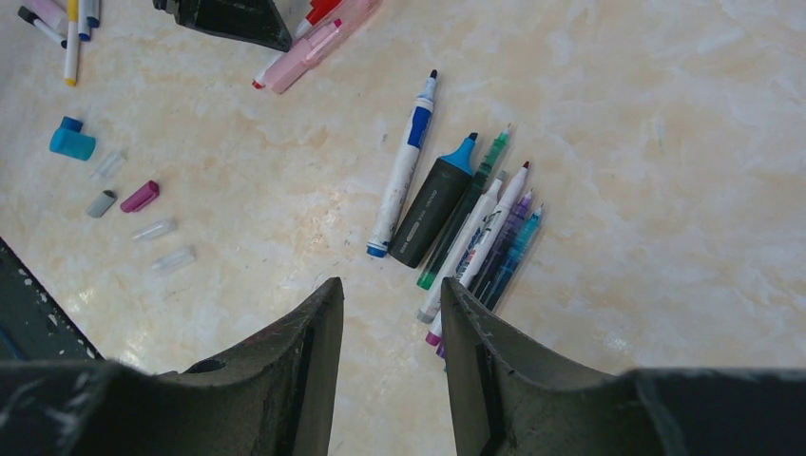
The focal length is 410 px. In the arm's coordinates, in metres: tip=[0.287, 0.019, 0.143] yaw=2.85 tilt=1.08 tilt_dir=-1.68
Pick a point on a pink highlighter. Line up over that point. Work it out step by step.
Pink highlighter: at (309, 51)
Where the gripper would land: (461, 295)
Error right in the image ≈ -0.116 m
Error up in the image ≈ 0.195 m
Image right, in the arm's axes = (cos(yaw), sin(yaw)) = (cos(2.85), sin(2.85)) = (-0.958, 0.287)
Image up, in the arm's axes = (-sin(yaw), cos(yaw)) = (-0.287, -0.958)
Move = error right × image right + error up × image up = -0.116 × (-0.958, 0.287) + 0.195 × (-0.287, -0.958) = (0.055, -0.220) m
Target = tip + move = (0.287, 0.019) + (0.055, -0.220) = (0.342, -0.201) m
Distance to move = √(0.055² + (-0.220)²) = 0.227 m
Lined up already (within 0.02 m)? 0.227 ≥ 0.02, so no
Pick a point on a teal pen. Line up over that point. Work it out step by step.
Teal pen: at (527, 232)
Where the gripper would land: (461, 295)
Error right in the image ≈ 0.045 m
Error up in the image ≈ 0.039 m
Image right, in the arm's axes = (cos(yaw), sin(yaw)) = (cos(2.85), sin(2.85)) = (-0.958, 0.287)
Image up, in the arm's axes = (-sin(yaw), cos(yaw)) = (-0.287, -0.958)
Move = error right × image right + error up × image up = 0.045 × (-0.958, 0.287) + 0.039 × (-0.287, -0.958) = (-0.054, -0.024) m
Target = tip + move = (0.287, 0.019) + (-0.054, -0.024) = (0.233, -0.005) m
Distance to move = √((-0.054)² + (-0.024)²) = 0.059 m
Lined up already (within 0.02 m)? 0.059 ≥ 0.02, so no
